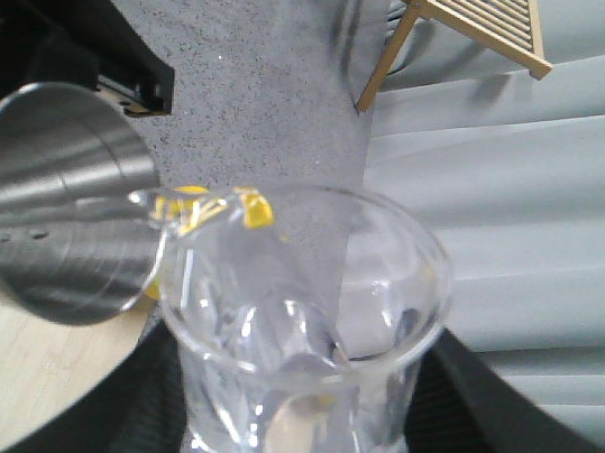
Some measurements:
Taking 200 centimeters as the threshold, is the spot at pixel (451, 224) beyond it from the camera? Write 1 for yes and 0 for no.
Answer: 0
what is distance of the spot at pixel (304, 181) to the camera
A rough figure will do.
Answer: 63 centimeters.
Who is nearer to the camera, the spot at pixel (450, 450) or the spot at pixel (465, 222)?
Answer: The spot at pixel (450, 450).
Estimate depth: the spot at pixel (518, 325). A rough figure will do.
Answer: 59 centimeters.
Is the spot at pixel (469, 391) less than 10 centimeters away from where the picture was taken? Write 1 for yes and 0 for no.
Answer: 1
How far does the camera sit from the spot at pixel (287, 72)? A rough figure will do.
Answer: 62 centimeters.
